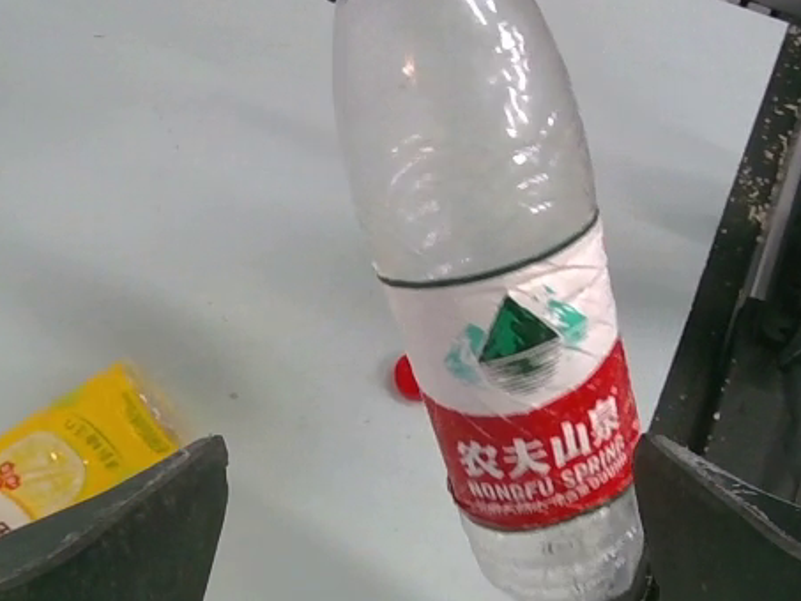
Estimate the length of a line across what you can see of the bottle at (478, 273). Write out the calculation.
Actual size ≈ 5.7 cm
Edges: (387, 294), (602, 246)
Size in the image = √((602 - 387)² + (294 - 246)²) = 220 px
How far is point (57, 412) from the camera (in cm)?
36.0
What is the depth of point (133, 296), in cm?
46.5
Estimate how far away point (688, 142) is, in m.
0.54
